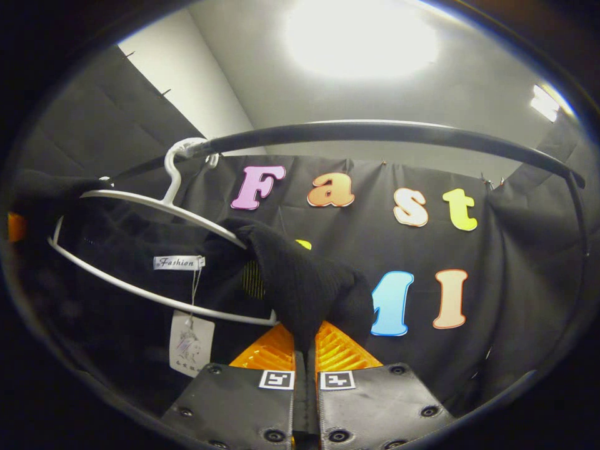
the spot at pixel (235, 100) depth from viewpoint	2036 millimetres
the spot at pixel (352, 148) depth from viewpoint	2377 millimetres
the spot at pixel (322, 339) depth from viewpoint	94 millimetres
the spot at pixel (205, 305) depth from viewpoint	148 millimetres
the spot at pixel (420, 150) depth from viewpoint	2010 millimetres
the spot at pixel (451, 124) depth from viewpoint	1454 millimetres
